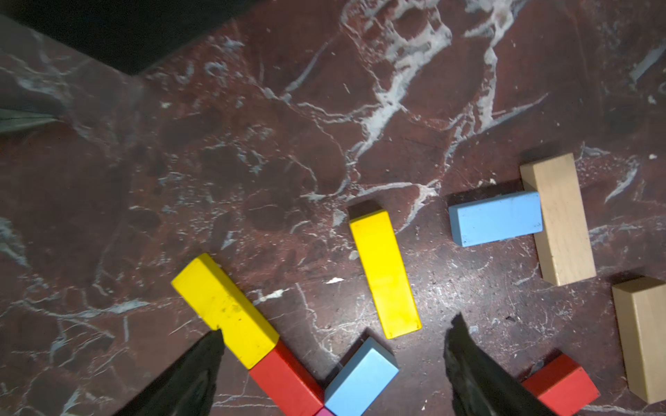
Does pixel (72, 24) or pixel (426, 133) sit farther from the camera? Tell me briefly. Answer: That's pixel (426, 133).
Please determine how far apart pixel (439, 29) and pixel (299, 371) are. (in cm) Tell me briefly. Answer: That's roughly 27.5 cm.
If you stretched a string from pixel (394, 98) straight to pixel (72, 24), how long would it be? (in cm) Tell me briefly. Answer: ~19.4 cm
